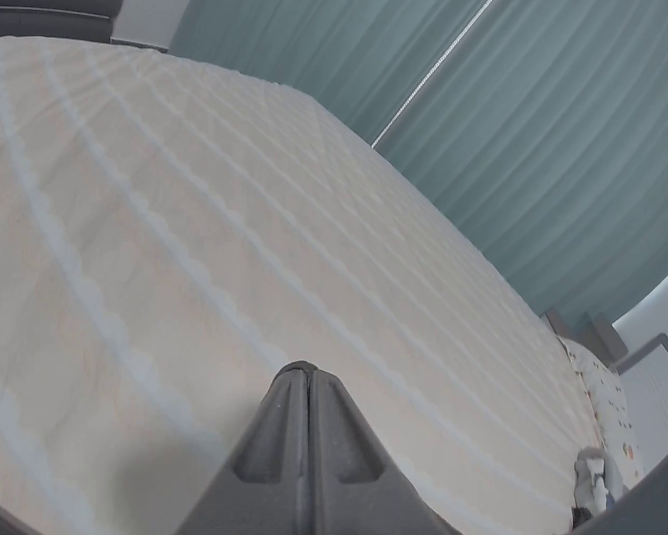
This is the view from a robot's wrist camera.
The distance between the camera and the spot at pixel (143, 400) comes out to 4.7 in.
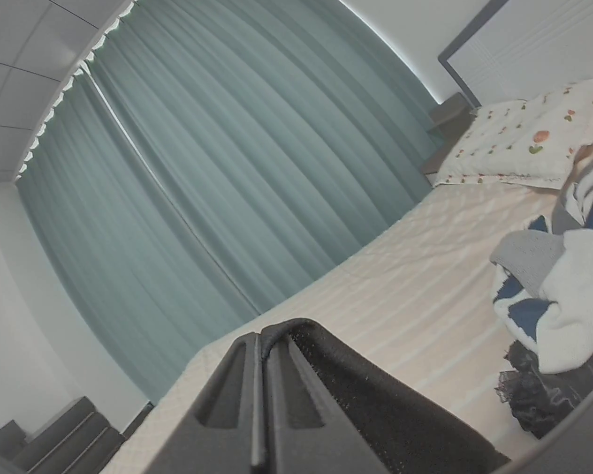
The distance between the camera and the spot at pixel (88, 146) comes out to 55.5 in.
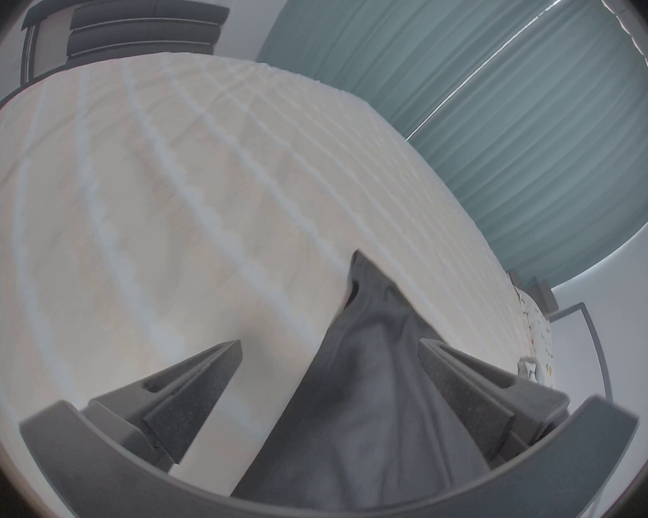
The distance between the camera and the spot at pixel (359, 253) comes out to 8.3 in.
